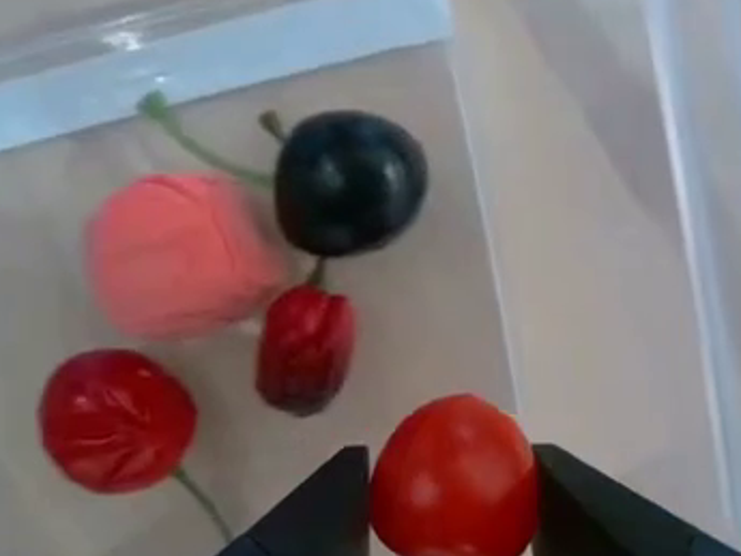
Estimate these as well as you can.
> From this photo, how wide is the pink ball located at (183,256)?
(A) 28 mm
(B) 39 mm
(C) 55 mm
(A) 28 mm
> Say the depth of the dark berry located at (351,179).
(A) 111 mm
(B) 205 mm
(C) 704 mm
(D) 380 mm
(A) 111 mm
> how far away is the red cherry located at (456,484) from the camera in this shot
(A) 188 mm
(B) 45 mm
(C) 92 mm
(C) 92 mm
